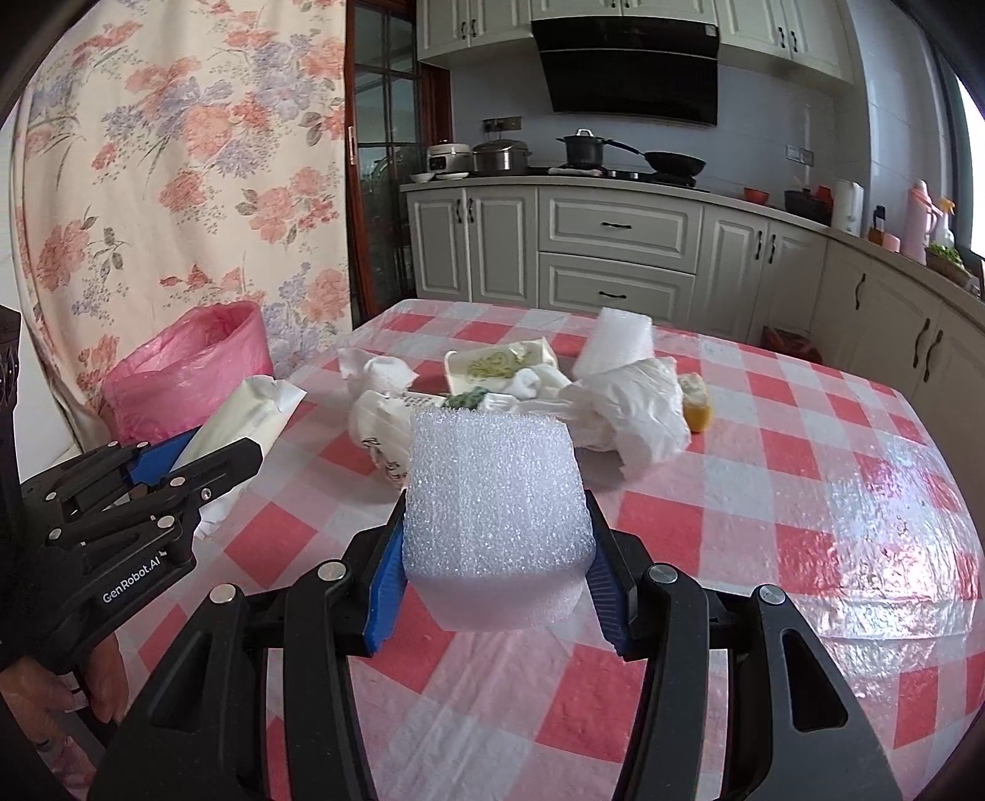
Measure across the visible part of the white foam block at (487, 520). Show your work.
Physical size ≈ 5.0 cm
Opposite edges: (405, 520), (590, 520)
Size in the image = 590 - 405 = 185 px
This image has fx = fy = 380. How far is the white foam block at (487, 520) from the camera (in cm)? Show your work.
Distance = focal length · physical size / size in the image = 380 · 5.0 / 185 = 10.3 cm
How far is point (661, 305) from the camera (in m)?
1.548
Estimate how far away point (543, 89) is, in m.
1.608
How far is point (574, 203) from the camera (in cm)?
149.2
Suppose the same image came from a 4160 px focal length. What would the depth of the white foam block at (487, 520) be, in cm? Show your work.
Distance = focal length · physical size / size in the image = 4160 · 5.0 / 185 = 112.4 cm
